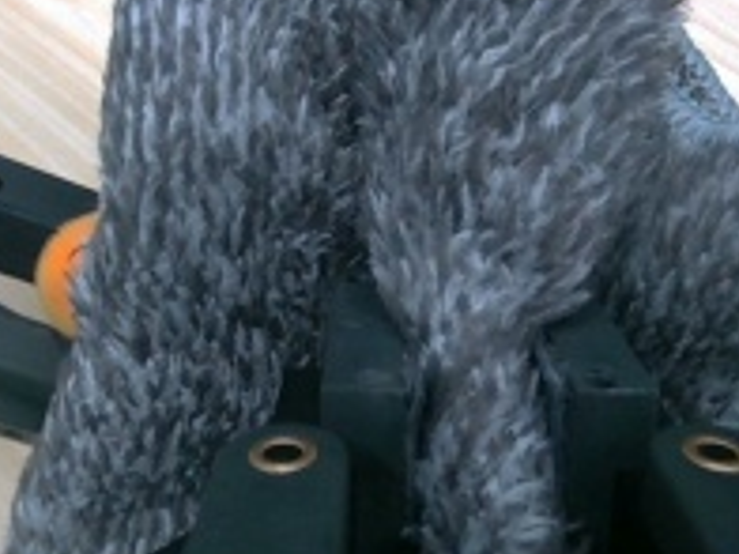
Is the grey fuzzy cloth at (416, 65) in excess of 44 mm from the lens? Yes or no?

Yes.

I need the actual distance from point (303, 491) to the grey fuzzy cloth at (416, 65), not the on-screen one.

45 mm.

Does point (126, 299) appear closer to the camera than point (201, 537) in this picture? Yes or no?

No.

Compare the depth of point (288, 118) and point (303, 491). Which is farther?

Point (288, 118).

